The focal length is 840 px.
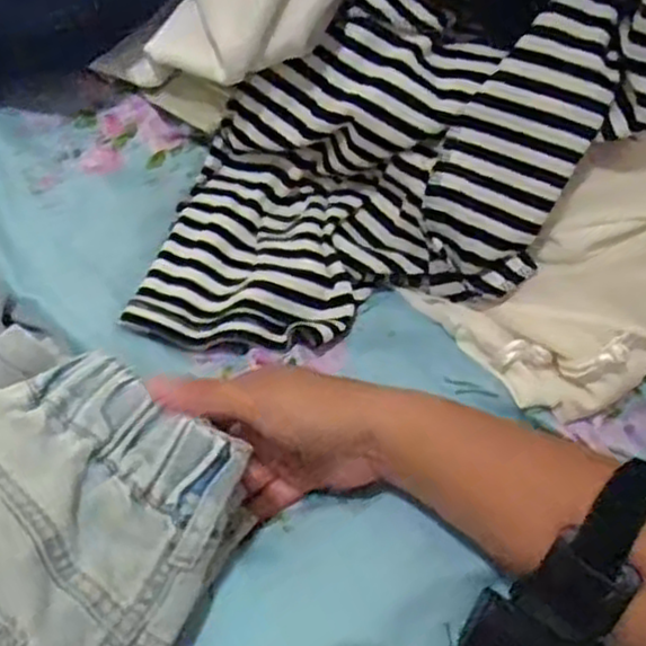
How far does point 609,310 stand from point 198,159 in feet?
0.90

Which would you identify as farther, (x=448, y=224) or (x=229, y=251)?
(x=229, y=251)

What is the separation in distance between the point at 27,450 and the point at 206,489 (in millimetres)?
87

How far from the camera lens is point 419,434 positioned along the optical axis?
36.8cm

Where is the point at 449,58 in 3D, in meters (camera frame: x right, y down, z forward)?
(0.072, -0.151, 0.468)

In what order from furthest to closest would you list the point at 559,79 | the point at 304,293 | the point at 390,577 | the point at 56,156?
the point at 56,156, the point at 304,293, the point at 559,79, the point at 390,577

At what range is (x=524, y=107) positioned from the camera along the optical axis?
0.44m

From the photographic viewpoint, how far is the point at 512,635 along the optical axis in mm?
370

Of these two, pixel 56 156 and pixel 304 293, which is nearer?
pixel 304 293

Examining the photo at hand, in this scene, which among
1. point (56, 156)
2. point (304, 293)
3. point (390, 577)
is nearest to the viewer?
point (390, 577)

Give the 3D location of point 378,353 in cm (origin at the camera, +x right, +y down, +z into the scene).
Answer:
(3.1, 1.7, 46.6)

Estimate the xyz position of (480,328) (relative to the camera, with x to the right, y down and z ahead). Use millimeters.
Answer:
(87, 3, 459)

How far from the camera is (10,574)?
0.34 meters

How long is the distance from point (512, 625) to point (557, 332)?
15.6 centimetres

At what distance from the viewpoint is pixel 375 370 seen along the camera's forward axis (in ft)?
1.50

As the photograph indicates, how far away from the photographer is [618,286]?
460mm

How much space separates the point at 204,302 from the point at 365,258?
9.7 centimetres

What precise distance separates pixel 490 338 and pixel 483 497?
0.374 ft

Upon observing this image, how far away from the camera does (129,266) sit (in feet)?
1.64

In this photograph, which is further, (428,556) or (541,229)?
(541,229)

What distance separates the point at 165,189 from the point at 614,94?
0.28m

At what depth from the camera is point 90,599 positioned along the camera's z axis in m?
0.35

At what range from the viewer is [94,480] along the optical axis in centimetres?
38.2
